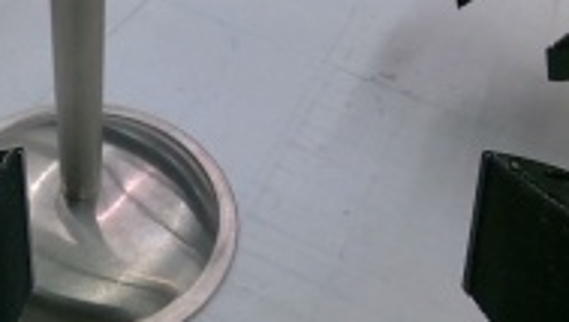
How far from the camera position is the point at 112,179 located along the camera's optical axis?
1.024ft

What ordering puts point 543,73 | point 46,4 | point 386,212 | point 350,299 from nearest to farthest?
point 350,299 < point 386,212 < point 46,4 < point 543,73

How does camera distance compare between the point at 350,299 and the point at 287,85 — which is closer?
the point at 350,299

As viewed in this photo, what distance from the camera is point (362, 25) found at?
0.46 metres

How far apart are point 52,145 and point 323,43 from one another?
200 millimetres

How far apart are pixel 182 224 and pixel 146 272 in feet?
0.11

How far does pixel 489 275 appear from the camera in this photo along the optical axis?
0.10m

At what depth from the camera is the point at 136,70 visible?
15.13 inches

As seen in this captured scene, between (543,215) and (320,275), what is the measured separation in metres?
0.22

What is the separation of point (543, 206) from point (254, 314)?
21.0 cm

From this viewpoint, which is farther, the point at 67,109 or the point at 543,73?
the point at 543,73

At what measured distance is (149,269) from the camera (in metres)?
0.28

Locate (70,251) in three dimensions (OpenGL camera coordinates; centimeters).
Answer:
(-9.5, -4.0, -27.9)

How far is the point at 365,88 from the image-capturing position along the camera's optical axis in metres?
0.41

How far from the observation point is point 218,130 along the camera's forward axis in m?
0.36

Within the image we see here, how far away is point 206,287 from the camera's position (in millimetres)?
287

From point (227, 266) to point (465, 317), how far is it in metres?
0.11

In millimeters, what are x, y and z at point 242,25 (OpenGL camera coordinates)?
(-29, 91, -437)

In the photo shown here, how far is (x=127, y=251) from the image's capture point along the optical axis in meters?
0.29

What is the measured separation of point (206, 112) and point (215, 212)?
7.5 centimetres

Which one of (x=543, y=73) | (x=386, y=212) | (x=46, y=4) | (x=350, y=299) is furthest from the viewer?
(x=543, y=73)

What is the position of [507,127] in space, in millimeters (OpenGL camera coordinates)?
(132, 20, -419)
